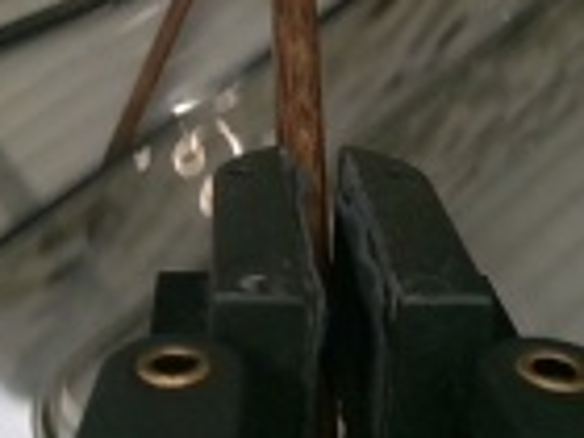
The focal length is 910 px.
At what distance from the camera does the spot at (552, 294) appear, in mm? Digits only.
233
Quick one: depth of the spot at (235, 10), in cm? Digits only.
27.4
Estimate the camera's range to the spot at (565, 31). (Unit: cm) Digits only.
24.6
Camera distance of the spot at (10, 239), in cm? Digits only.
15.7
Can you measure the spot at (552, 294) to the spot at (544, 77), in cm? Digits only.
5.9
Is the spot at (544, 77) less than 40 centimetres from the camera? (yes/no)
Yes.
